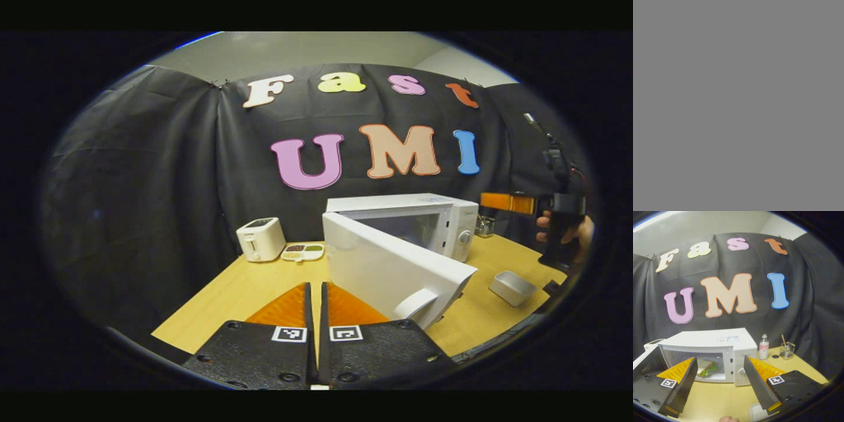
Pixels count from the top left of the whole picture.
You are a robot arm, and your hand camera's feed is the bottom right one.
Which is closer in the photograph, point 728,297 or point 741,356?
point 741,356

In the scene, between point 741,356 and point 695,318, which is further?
point 695,318

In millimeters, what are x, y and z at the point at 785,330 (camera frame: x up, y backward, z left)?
(-119, -675, -383)

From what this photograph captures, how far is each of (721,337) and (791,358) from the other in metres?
0.494

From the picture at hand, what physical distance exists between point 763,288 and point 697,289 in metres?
0.468

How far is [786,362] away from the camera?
0.470 meters

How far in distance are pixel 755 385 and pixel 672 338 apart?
437 mm

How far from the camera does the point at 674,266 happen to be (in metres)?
0.570

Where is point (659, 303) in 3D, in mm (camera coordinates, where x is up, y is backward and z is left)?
(133, -578, 659)

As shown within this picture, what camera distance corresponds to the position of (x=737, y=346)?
27.4 centimetres

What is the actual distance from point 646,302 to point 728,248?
0.933m

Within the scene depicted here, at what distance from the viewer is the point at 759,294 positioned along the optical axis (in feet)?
2.074

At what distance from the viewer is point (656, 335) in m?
0.590

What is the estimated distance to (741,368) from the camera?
27.3 centimetres

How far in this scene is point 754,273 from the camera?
0.622 m

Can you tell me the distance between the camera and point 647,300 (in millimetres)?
539

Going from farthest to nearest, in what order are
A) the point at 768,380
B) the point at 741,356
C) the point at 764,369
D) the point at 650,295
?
the point at 650,295, the point at 741,356, the point at 764,369, the point at 768,380
